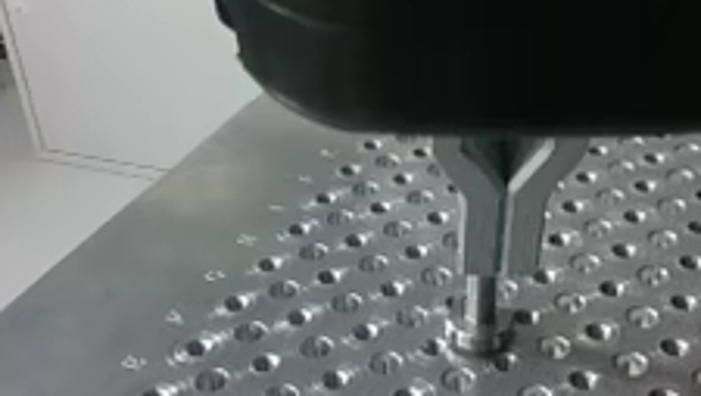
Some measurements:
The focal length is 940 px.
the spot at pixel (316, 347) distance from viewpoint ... 265 millimeters
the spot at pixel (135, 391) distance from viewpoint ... 250 millimeters
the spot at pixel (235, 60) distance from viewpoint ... 1478 millimeters
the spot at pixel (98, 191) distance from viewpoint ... 1648 millimeters
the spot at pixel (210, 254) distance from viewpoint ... 301 millimeters
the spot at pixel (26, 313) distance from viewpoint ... 282 millimeters
